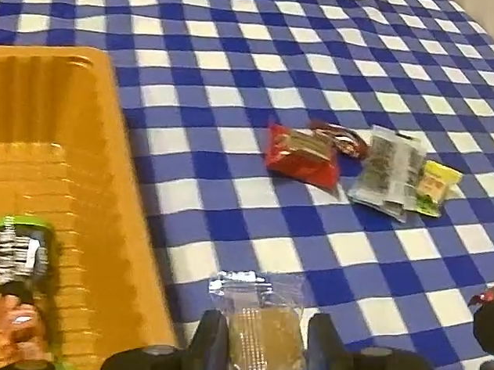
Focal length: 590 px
Determine the length of the small dark red candy at (x=305, y=156). Roughly is fine.

5 centimetres

What does the small dark red candy at (x=305, y=156) measure across? Roughly is fine.

4 centimetres

Estimate the distance between the camera and the small dark red candy at (x=305, y=156). Roughly is fine.

42 centimetres

